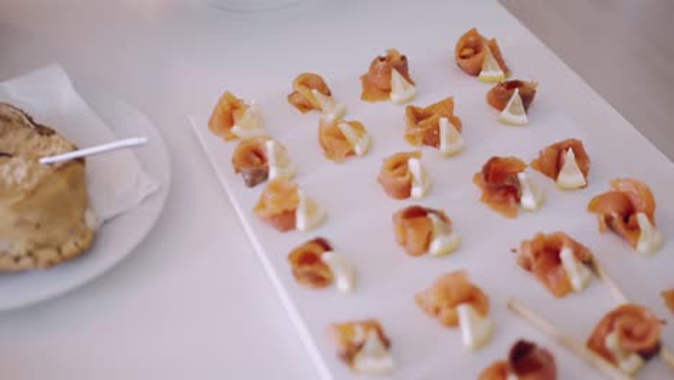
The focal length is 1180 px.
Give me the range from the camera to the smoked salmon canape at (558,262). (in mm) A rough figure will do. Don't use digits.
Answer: Six hundred seventy-nine millimetres.
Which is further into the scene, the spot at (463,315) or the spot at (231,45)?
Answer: The spot at (231,45).
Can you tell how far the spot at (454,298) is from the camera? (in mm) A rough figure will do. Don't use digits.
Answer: Six hundred fifty-five millimetres.
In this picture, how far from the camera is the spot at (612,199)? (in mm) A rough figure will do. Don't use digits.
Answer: Seven hundred eleven millimetres.
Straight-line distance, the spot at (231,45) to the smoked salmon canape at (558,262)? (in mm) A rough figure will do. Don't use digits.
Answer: Three hundred twenty-three millimetres.
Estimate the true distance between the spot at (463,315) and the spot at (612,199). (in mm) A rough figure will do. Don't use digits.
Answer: One hundred thirty-five millimetres.
